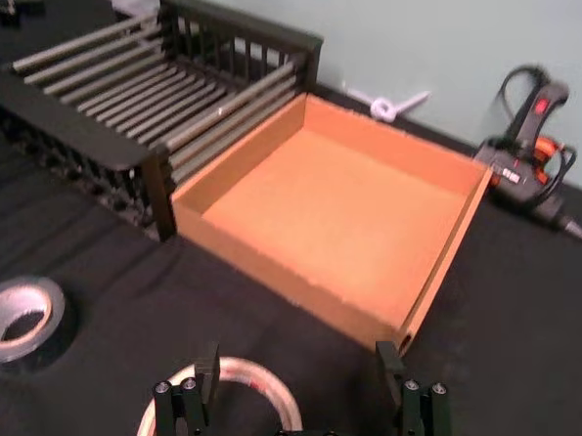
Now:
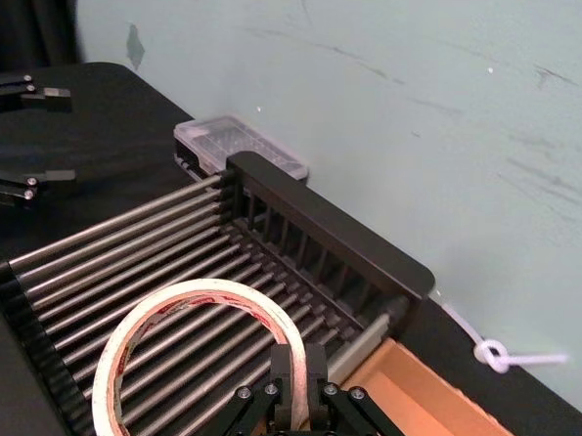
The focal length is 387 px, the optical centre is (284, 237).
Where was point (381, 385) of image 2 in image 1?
[305, 135]
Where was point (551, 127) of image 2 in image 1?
out of view
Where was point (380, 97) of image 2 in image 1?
out of view
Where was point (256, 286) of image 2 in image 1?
[203, 93]
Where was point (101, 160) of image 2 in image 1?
[51, 40]
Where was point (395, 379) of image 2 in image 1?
[313, 129]
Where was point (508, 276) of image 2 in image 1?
[382, 43]
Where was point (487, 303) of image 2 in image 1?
[375, 74]
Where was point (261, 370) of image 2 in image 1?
[215, 133]
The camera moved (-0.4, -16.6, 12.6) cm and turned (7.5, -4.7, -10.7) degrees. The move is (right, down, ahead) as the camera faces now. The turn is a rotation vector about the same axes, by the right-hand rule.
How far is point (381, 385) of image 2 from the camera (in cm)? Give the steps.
Match in image 1: (305, 135)
Lens distortion: small
Without the rotation = (305, 135) rotated by (-7.5, 4.7, 10.7) degrees = (350, 195)
Disparity in y = 195 - 385 = -190 px
Pixels from centre = 195 - 237 = -42 px
Depth = (focal length × move down - pixels from centre × move ahead) / disparity = (387 × (-16.6) - (-42) × 12.6) / (-190) = (-6424.2 - (-529.2)) / (-190) = -5895 / (-190) = 31.0 cm
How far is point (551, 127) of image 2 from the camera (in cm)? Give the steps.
Match in image 1: out of view, so can't triangulate
Depth by eye ≈ 25.3 cm
